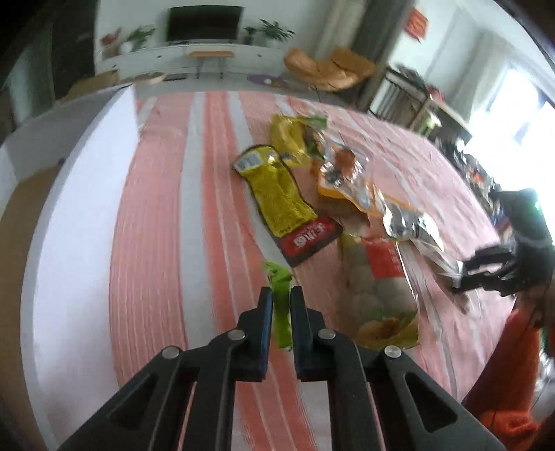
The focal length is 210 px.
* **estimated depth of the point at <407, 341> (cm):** 15.2
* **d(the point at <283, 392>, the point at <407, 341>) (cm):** 12.0
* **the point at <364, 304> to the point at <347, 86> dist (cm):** 205.6
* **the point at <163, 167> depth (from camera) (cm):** 26.2
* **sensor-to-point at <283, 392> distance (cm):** 15.5
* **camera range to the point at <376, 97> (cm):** 194.8
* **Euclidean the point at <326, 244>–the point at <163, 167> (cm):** 24.6
